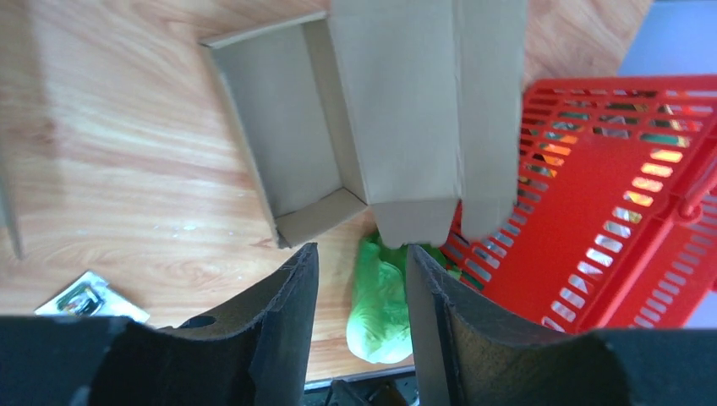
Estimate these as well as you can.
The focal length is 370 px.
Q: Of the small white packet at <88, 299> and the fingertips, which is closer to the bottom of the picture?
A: The small white packet at <88, 299>
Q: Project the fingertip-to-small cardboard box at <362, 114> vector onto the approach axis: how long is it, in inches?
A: 6.9 inches
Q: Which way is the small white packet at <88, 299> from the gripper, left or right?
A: Left
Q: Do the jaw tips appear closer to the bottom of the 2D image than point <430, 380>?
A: No
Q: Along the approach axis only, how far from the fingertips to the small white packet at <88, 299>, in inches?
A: 1.9 inches
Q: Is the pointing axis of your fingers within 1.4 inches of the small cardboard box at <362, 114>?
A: No
